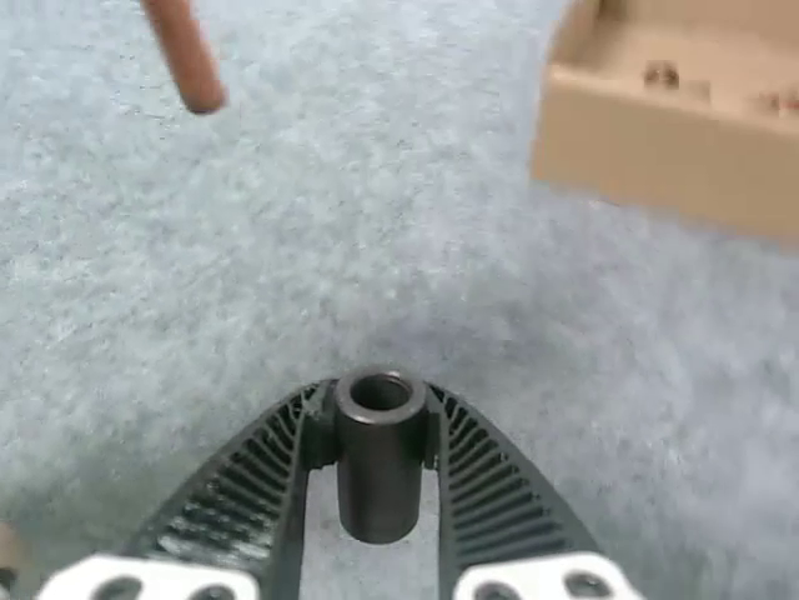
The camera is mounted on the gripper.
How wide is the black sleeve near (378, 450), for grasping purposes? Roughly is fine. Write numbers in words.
Nineteen millimetres.
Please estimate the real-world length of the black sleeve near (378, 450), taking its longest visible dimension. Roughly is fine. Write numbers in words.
Forty-two millimetres.
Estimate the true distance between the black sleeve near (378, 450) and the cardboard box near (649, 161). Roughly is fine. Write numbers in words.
Two hundred forty-one millimetres.
